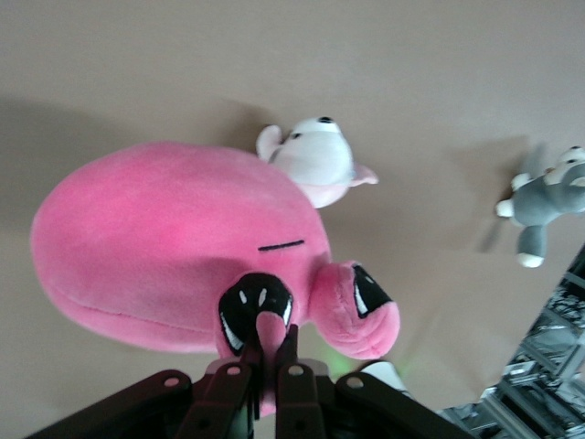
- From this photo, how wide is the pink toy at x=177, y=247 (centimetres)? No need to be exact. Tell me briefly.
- The width of the pink toy at x=177, y=247 is 11 cm.
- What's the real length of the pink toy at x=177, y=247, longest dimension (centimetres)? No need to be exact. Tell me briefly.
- In real life, the pink toy at x=177, y=247 is about 16 cm long.
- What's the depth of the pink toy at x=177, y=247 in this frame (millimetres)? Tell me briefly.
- In this image, the depth of the pink toy at x=177, y=247 is roughly 175 mm.
